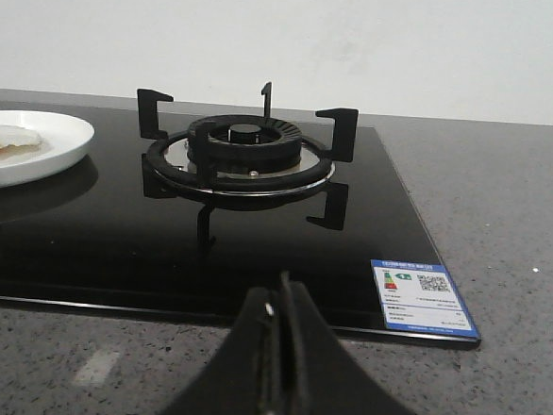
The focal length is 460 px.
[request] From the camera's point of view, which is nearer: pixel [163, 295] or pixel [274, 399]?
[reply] Pixel [274, 399] is nearer.
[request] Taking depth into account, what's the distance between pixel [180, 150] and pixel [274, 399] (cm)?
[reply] Around 39.0 centimetres.
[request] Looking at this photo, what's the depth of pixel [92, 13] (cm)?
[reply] It's about 66.1 centimetres away.
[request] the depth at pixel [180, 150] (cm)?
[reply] 45.4 centimetres, roughly.
